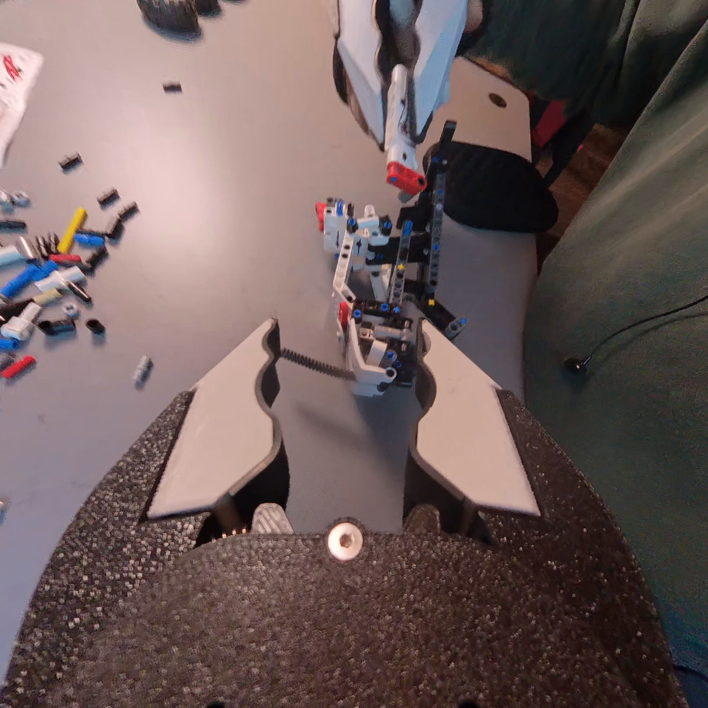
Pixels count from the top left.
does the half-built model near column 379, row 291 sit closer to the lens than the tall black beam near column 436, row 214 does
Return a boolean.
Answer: false
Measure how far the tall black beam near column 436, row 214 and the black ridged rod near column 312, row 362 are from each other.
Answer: 12.4 cm
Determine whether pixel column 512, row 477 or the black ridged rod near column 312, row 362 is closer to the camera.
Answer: pixel column 512, row 477
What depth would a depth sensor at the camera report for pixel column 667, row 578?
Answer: 15.9 cm
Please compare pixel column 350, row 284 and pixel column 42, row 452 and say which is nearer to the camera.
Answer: pixel column 42, row 452
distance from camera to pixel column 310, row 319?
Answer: 24.0 cm
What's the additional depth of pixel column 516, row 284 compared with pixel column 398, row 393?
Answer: 9.1 cm
